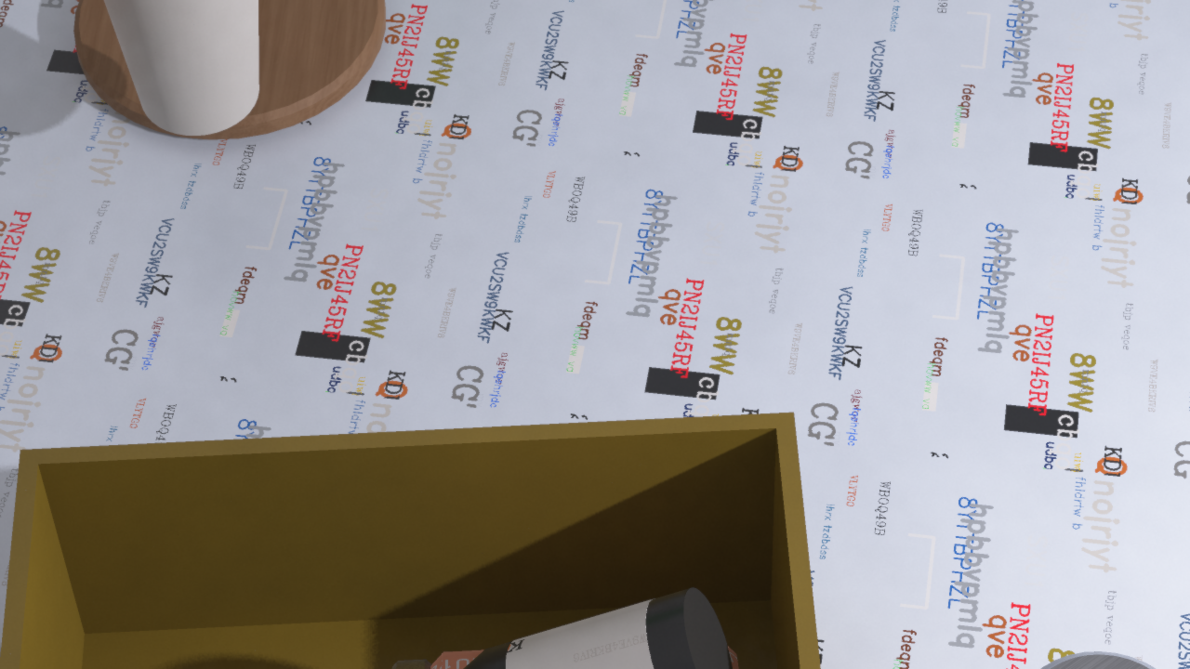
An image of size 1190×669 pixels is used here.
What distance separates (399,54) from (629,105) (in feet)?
0.384

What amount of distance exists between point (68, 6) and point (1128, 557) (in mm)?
590

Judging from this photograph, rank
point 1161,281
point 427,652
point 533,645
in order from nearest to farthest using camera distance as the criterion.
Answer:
point 533,645 → point 427,652 → point 1161,281

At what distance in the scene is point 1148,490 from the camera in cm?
132.3

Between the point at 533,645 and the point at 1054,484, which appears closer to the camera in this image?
the point at 533,645

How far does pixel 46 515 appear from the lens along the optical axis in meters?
1.208

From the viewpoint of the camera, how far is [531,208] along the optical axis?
56.45 inches

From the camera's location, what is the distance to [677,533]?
1249 millimetres

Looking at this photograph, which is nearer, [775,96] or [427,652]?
[427,652]

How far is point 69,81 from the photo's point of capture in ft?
4.901

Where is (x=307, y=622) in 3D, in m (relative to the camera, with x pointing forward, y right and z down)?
(1.286, -0.119, 0.119)

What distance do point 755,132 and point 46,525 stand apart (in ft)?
1.375

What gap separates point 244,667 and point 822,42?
0.438m

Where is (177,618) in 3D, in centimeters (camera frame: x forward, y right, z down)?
(128.0, -17.2, 11.7)

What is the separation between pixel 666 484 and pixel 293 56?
1.197ft

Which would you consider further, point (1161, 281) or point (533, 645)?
point (1161, 281)

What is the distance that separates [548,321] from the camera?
1390 mm

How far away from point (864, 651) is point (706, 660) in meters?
0.164

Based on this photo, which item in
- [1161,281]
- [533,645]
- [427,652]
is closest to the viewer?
[533,645]

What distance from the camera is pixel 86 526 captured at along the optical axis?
122.8cm

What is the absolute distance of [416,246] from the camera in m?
1.421

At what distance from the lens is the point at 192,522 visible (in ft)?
4.034

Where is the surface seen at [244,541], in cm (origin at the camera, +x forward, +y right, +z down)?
(124.1, -14.0, 8.3)
